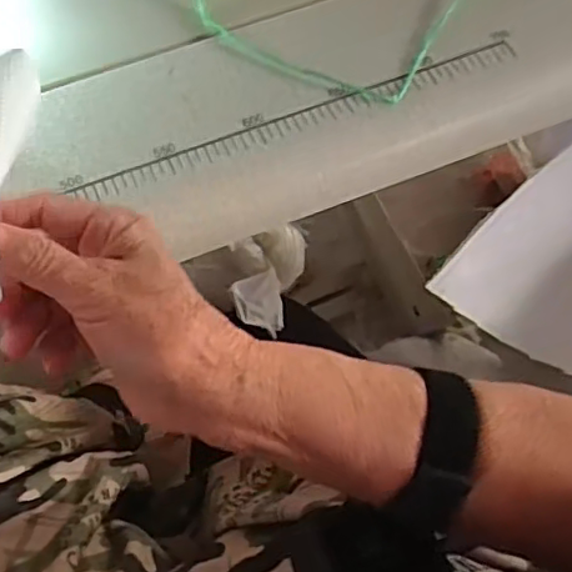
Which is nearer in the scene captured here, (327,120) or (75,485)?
(327,120)

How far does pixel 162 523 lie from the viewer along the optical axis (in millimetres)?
584

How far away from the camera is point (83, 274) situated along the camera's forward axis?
0.264 m

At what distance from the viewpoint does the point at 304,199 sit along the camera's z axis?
14.60 inches

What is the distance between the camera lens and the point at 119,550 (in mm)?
461

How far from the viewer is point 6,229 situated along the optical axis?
268 mm

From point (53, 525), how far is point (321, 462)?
0.822ft

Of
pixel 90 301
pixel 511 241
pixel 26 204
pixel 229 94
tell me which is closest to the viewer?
pixel 90 301

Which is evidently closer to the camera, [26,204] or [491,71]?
[26,204]

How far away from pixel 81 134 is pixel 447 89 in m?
0.194

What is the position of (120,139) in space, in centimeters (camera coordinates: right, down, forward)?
(-8.5, -7.6, 35.0)

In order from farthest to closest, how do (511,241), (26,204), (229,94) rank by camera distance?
1. (511,241)
2. (229,94)
3. (26,204)

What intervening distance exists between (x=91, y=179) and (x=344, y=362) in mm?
155

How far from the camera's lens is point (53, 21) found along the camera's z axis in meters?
0.379

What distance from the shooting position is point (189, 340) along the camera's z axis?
0.259m

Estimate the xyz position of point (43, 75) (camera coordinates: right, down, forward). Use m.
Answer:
(-0.132, -0.115, 0.364)

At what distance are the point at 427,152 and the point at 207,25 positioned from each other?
139mm

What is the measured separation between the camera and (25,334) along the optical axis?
0.290m

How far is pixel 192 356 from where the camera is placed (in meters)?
0.260

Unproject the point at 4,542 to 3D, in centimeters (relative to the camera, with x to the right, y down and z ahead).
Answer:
(-18.6, 17.0, 44.1)

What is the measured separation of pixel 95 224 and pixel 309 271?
2.474ft

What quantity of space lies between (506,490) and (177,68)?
0.257m

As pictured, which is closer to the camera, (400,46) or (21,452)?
(400,46)
